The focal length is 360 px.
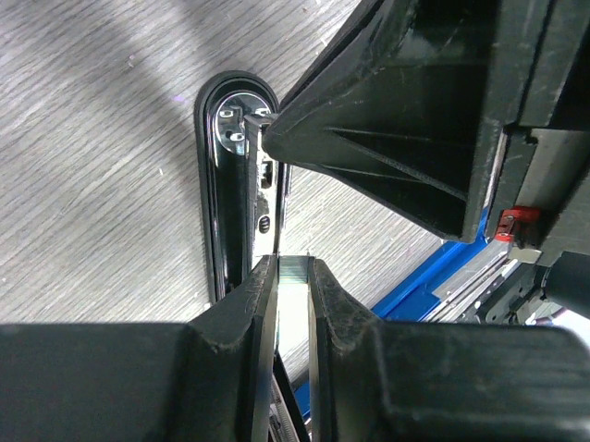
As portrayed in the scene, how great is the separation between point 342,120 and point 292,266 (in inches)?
2.61

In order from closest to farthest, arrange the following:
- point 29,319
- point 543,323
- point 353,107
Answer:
1. point 353,107
2. point 29,319
3. point 543,323

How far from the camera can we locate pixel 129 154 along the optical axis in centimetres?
16.1

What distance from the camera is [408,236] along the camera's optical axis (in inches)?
10.45

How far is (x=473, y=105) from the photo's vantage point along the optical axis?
8.1 cm

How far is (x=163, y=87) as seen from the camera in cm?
15.8

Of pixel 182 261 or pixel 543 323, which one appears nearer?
pixel 182 261

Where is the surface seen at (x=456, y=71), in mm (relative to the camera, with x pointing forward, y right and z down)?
(75, 34, -31)

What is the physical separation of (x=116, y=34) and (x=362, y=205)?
0.525ft

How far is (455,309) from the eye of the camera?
30.5 centimetres

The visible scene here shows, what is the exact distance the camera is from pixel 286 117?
11.6 centimetres

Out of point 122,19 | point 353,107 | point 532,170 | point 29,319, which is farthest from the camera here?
point 29,319

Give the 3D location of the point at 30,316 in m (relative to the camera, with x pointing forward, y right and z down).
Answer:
(0.164, -0.121, 0.044)

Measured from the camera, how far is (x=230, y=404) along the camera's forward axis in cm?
5.7

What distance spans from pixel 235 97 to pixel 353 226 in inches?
4.51

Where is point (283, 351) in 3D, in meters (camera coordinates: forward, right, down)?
(0.245, -0.008, 0.089)

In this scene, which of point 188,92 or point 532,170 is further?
point 188,92

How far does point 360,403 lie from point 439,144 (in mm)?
72

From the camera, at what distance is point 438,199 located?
0.110m

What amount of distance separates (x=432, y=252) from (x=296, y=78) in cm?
17.7

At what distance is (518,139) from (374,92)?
3.6 cm

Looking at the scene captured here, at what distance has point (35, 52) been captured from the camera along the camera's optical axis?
13.4cm
